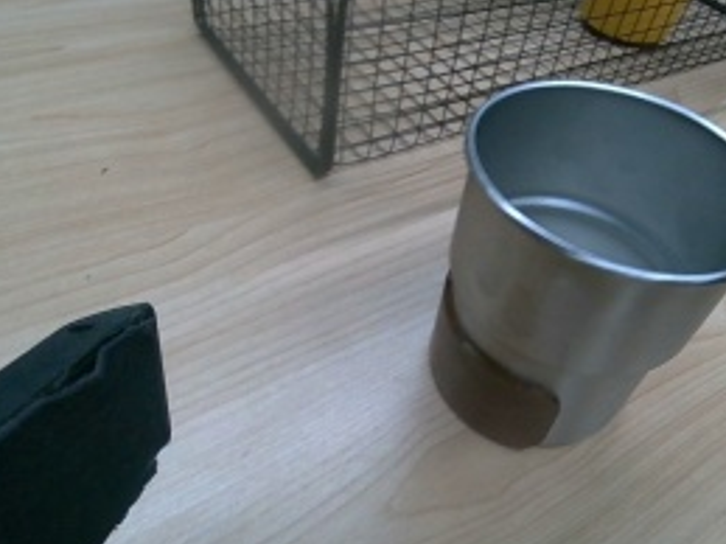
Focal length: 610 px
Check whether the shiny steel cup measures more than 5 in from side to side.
No.
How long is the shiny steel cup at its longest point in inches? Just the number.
4.2
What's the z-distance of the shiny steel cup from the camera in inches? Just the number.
7.7
